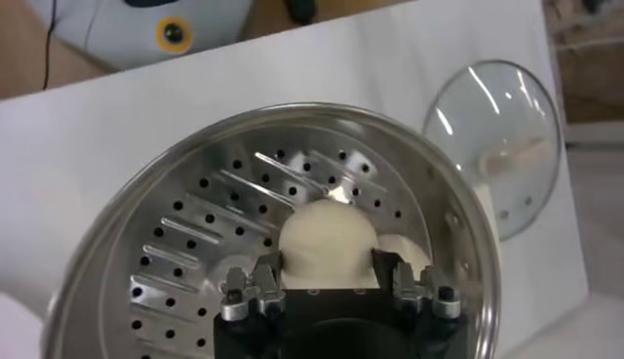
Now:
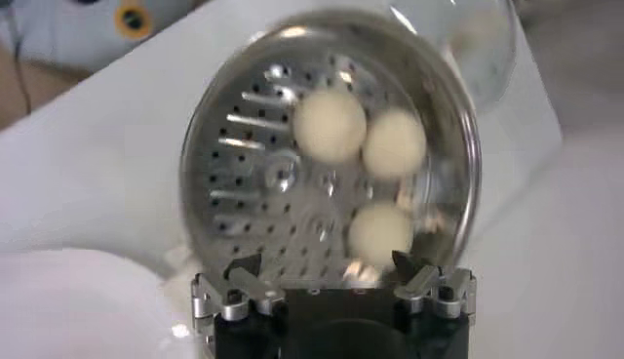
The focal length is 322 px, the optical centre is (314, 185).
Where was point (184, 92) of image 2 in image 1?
[173, 129]
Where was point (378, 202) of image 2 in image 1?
hidden
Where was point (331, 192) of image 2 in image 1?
hidden
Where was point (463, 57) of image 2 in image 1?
[497, 177]
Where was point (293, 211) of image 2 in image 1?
hidden
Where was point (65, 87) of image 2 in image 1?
[89, 74]
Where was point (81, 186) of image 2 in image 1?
[6, 201]
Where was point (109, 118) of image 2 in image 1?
[74, 134]
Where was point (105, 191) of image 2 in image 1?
[35, 215]
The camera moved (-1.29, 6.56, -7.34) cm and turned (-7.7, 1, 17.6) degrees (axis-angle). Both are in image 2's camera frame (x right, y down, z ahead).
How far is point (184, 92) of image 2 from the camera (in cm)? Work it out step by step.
Match in image 1: (173, 129)
Lens distortion: small
With the camera's turn undone = (173, 129) rotated by (7.7, -1, -17.6) degrees = (145, 132)
Disparity in y = 132 - 92 = 40 px
Pixels from centre = 132 - 185 = -53 px
Depth = (focal length × move down - pixels from centre × move ahead) / disparity = (322 × 6.56 - (-53) × (-7.34)) / 40 = (2112.32 - 389.02) / 40 = 1723.3 / 40 = 43.1 cm
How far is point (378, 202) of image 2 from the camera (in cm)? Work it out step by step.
Match in image 1: hidden, so can't triangulate
Depth ≈ 37.7 cm
